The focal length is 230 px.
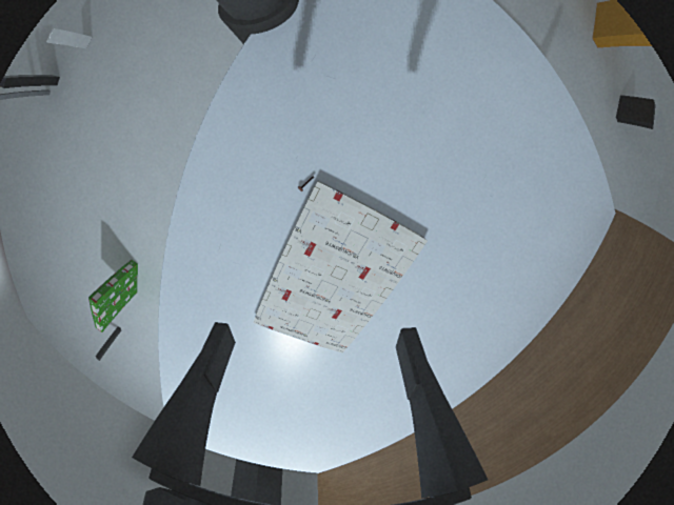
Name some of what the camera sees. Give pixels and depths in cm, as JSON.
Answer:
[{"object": "book", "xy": [336, 270], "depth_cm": 28.7}]

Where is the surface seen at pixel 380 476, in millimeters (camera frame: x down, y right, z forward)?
(830, 162, 577)

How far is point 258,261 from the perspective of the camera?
0.945 ft

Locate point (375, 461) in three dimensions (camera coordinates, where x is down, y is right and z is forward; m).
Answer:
(0.813, 0.149, 0.647)

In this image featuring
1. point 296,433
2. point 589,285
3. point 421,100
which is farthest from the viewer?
point 296,433

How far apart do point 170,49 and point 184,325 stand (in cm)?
128.9

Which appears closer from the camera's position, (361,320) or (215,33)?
(361,320)

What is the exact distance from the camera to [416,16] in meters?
0.160

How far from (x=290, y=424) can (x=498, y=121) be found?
2.549 ft

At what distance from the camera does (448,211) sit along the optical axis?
272 millimetres

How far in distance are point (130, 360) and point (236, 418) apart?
2.275 meters

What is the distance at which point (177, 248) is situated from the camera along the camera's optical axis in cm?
27.3

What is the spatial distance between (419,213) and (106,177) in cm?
163.5

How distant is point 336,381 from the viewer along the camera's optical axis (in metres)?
0.412

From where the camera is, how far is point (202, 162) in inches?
8.98

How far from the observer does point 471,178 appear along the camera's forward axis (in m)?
0.253

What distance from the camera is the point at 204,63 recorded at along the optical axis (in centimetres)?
70.4

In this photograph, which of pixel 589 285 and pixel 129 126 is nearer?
pixel 589 285
